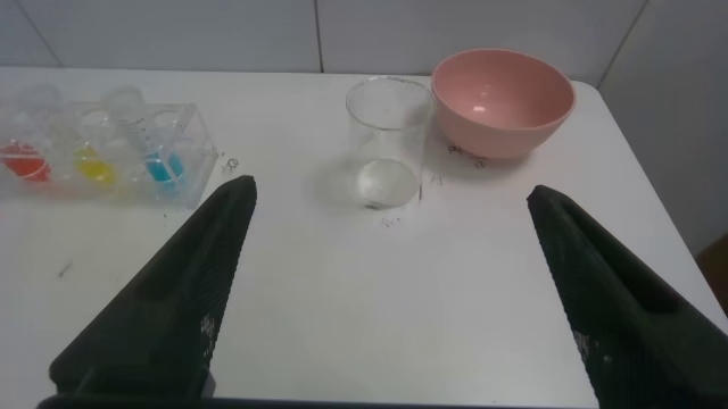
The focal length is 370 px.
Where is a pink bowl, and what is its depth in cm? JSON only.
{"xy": [504, 94], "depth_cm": 44.8}
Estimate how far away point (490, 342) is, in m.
0.295
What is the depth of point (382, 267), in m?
0.338
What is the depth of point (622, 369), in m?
0.077
